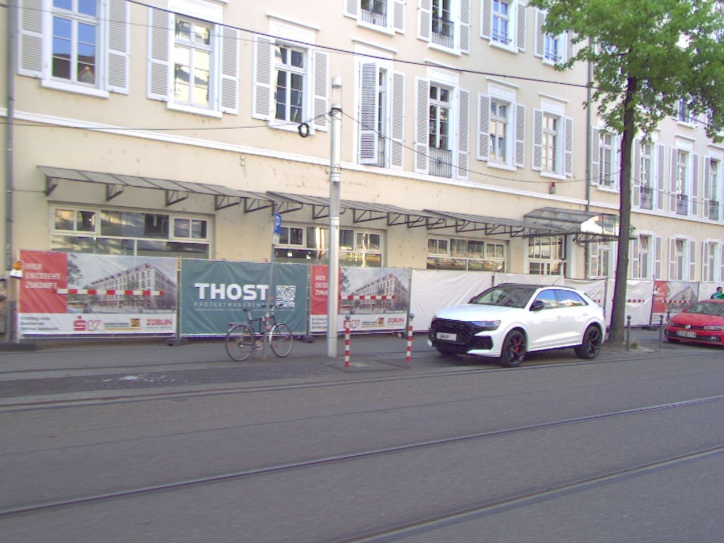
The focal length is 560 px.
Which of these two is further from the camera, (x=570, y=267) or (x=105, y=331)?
(x=570, y=267)

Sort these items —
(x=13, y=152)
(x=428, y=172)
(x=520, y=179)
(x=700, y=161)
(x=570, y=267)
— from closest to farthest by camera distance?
(x=13, y=152), (x=428, y=172), (x=520, y=179), (x=570, y=267), (x=700, y=161)

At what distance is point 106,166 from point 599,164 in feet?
65.0

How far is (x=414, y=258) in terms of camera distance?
18171mm

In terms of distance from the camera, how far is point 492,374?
10.2 m

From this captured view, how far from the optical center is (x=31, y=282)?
11166mm

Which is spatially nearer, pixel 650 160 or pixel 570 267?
pixel 570 267

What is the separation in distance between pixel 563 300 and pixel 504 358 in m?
2.58

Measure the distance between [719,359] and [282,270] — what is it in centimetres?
1027

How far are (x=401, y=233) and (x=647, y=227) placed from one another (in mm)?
14173

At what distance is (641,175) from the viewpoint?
26.6 meters

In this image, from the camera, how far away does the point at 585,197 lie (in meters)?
23.6

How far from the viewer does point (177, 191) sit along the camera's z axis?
13512 millimetres

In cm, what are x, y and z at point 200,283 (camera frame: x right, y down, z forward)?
(-393, 27, 1330)

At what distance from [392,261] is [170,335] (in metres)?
7.58

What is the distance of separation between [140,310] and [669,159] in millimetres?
24797

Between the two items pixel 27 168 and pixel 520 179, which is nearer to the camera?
pixel 27 168

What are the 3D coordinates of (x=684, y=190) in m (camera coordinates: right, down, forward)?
(14.94, -3.61, 28.27)

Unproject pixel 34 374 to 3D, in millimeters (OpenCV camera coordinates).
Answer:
(-5133, 1547, 8252)

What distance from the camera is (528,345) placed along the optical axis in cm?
1280

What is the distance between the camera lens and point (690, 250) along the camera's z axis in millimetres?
28652

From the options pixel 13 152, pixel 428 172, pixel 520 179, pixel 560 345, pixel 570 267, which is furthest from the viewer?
pixel 570 267

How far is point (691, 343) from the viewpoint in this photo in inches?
697
